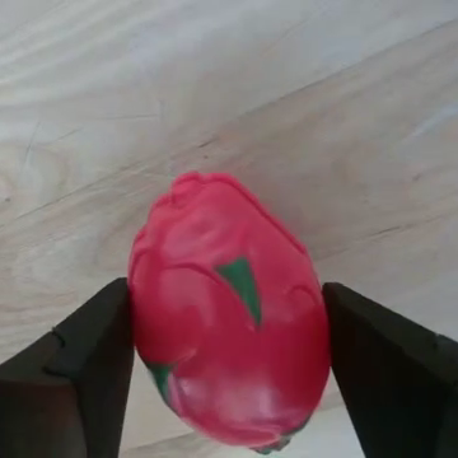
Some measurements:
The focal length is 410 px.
**Question:** Width across the red fruit, please. In m, please. Leave out the unit.
**Answer:** 0.056

